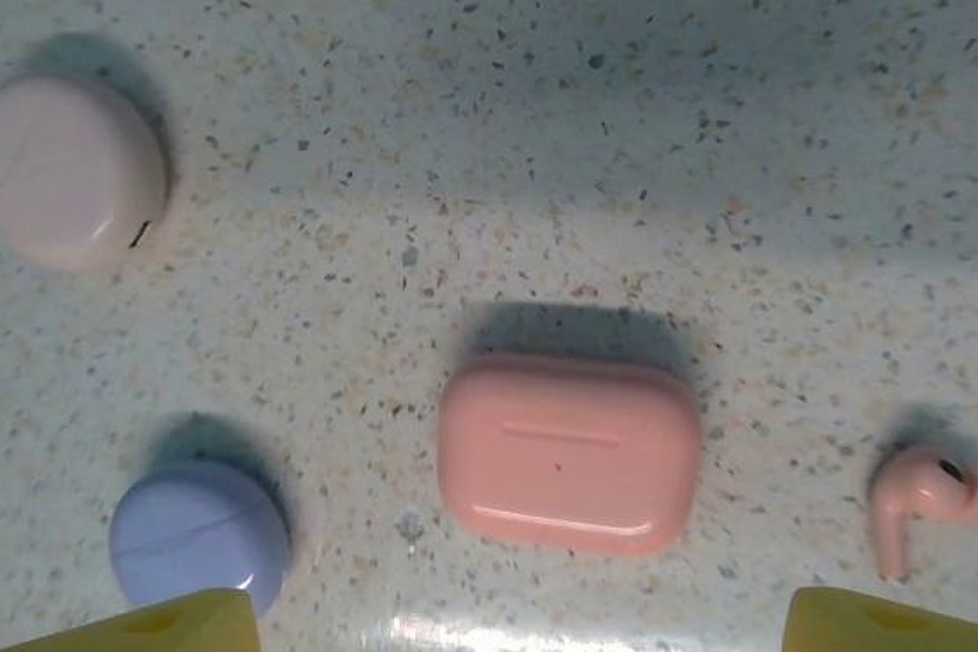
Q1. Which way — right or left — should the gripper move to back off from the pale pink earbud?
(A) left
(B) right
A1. (A) left

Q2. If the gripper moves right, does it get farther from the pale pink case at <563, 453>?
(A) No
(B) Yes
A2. (A) No

